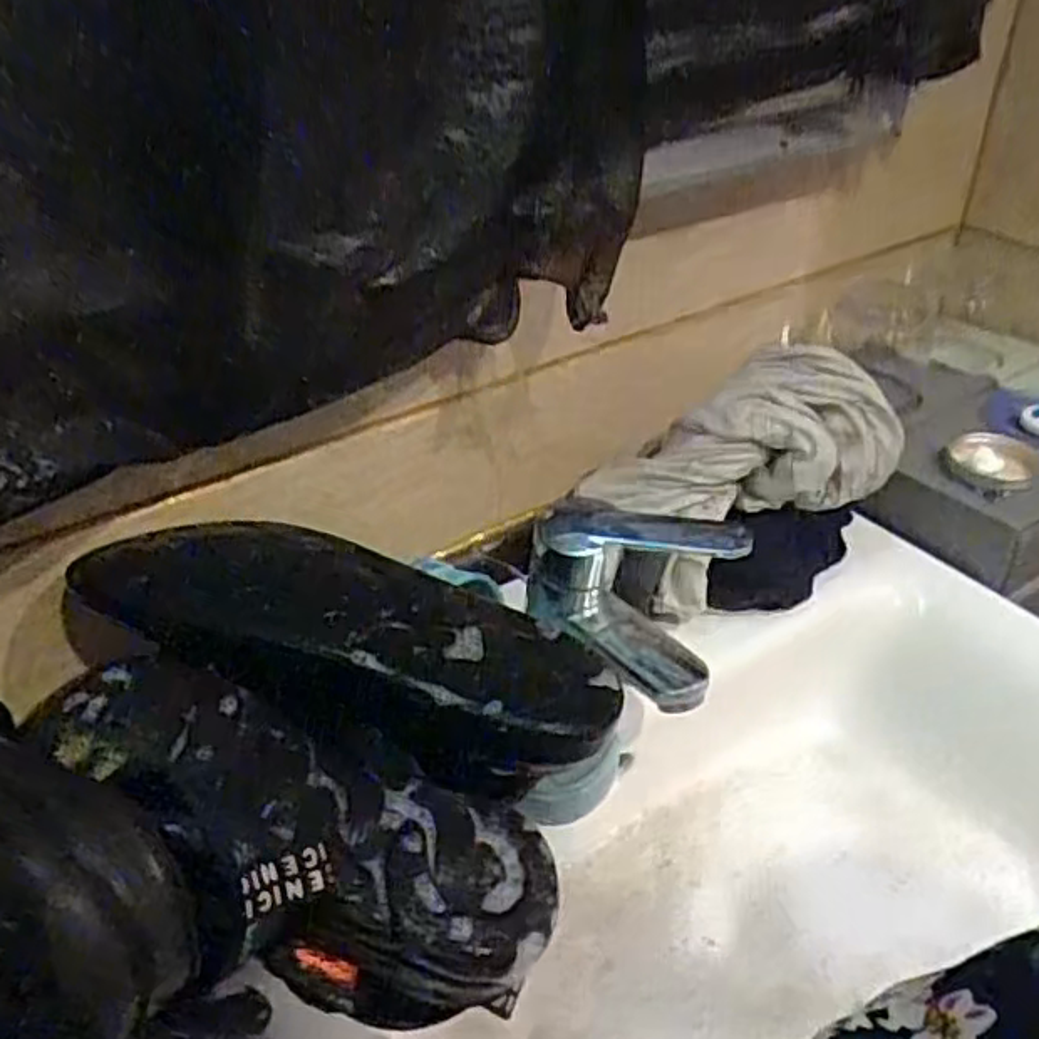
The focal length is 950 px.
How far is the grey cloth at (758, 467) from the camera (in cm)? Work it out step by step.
Opposite edges: (619, 592), (888, 398)
Real size ≈ 20.6 cm
Apparent size = √((888 − 619)² + (592 − 398)²) = 332 px
Distance from the camera = focal length × real size ÷ apparent size = 950 × 20.6 ÷ 332 = 58.9 cm
